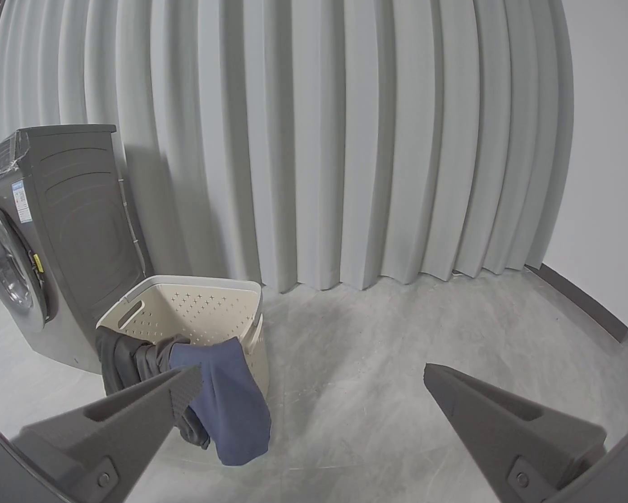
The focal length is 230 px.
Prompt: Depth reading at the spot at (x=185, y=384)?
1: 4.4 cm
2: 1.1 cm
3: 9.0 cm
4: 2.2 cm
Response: 3

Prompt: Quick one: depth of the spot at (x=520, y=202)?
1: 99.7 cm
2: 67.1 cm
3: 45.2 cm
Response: 1

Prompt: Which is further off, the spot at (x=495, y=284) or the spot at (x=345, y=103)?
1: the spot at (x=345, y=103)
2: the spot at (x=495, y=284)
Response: 2

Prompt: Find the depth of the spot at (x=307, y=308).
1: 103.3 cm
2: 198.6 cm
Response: 1

